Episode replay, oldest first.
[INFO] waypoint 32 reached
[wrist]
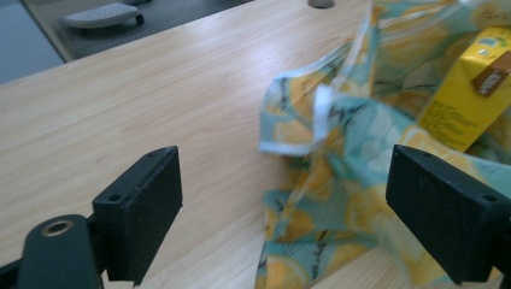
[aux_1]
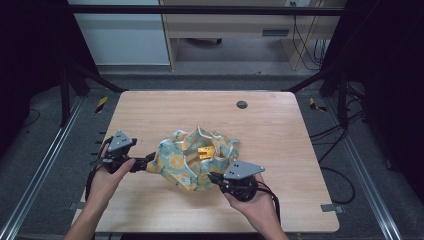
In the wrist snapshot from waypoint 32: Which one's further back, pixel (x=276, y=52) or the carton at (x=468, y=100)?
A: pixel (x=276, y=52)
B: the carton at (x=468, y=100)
A
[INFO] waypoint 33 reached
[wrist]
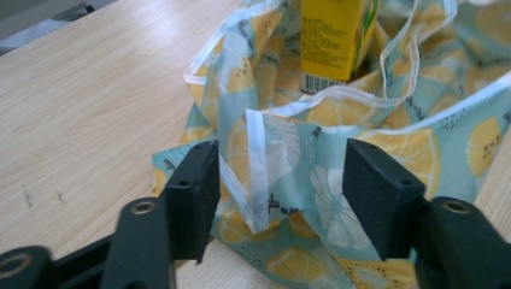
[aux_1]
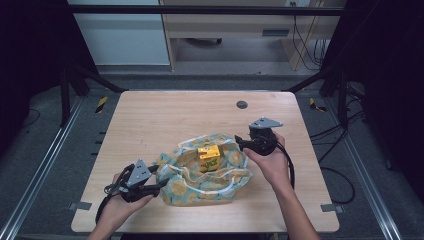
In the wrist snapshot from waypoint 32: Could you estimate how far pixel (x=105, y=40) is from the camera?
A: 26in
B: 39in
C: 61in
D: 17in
C
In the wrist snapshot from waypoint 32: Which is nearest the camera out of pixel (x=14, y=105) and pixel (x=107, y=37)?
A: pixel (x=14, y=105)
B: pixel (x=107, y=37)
A
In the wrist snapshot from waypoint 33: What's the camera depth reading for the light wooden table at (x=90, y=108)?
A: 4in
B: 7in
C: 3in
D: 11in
D
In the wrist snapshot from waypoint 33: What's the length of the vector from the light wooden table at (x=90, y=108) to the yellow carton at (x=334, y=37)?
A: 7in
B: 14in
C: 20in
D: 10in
D
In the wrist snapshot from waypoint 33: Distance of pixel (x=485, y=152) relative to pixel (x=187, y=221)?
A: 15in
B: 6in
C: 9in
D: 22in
B
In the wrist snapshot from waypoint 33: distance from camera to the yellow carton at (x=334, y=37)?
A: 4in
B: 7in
B
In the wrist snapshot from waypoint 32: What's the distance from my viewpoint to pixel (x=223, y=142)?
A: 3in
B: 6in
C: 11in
C
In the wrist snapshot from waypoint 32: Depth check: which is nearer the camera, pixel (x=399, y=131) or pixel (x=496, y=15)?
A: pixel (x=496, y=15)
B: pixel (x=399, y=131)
B
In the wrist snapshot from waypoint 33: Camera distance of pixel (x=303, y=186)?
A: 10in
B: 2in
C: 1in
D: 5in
D
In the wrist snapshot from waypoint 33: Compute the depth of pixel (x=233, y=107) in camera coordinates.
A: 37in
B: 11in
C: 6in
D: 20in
C
